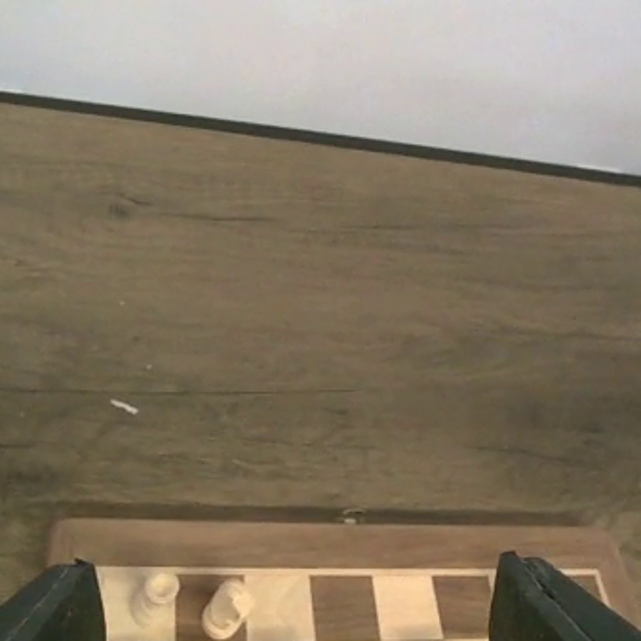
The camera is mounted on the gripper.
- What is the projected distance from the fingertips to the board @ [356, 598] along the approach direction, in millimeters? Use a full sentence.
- In the pointing direction, the distance still to close between the jaws and the board @ [356, 598] is 187 millimeters.
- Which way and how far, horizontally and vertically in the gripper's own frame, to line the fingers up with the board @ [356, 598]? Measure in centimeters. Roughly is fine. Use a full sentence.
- It's 3 centimeters to the right and 18 centimeters down in the gripper's frame.
